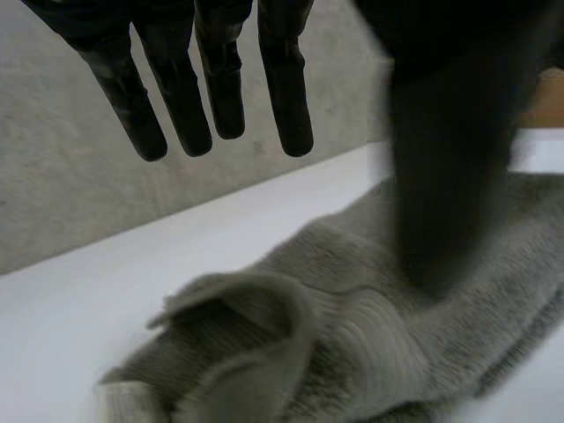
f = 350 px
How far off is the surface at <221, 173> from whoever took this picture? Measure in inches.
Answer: 26.1 in.
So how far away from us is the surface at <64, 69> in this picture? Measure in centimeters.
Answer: 50.1 cm.
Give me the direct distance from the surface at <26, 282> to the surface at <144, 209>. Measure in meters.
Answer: 0.197 m.
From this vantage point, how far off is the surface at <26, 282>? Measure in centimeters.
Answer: 46.7 cm.
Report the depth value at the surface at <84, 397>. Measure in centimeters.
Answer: 26.0 cm.
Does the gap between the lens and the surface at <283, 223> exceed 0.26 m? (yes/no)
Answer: Yes.
